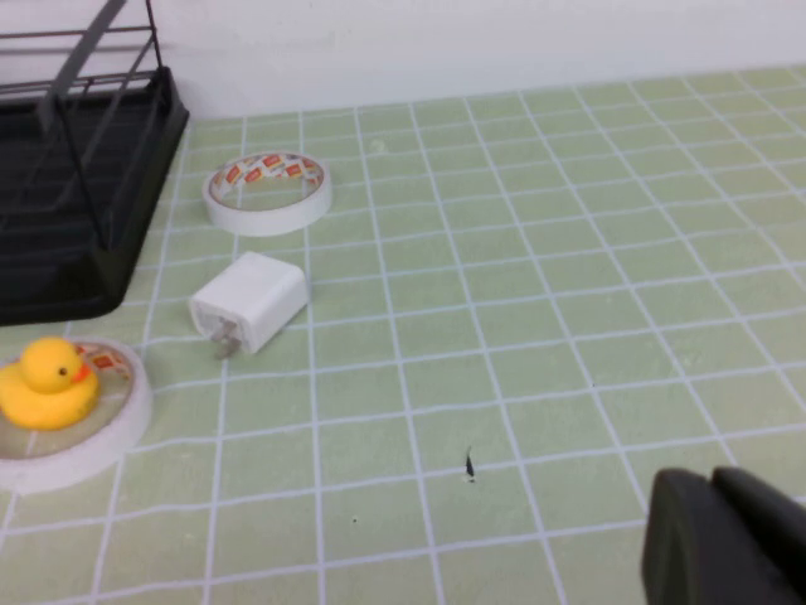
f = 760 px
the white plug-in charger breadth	5.8 cm
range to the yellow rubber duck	35.6 cm
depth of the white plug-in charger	40.3 cm
